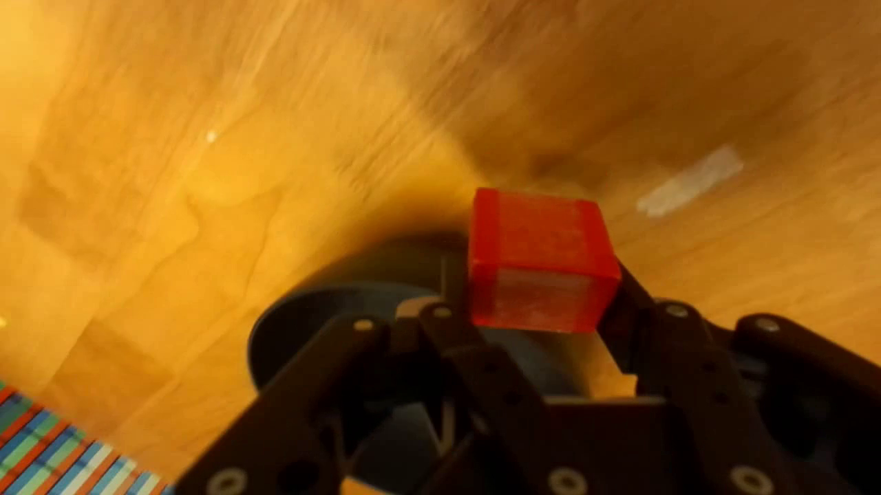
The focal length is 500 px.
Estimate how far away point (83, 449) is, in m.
0.700
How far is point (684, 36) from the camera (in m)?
0.175
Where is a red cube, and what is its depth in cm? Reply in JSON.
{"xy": [543, 237], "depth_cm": 15.7}
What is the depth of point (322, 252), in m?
0.283
